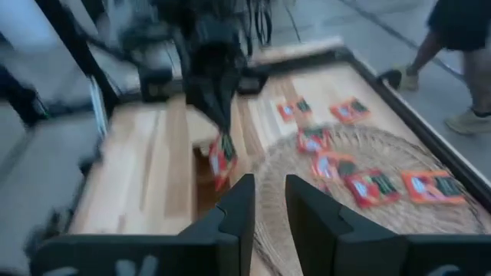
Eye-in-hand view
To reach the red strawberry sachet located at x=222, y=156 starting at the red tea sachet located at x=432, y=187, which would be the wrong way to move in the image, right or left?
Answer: Right.
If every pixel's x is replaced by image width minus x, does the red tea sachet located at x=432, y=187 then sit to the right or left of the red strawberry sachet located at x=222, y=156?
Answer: Left.
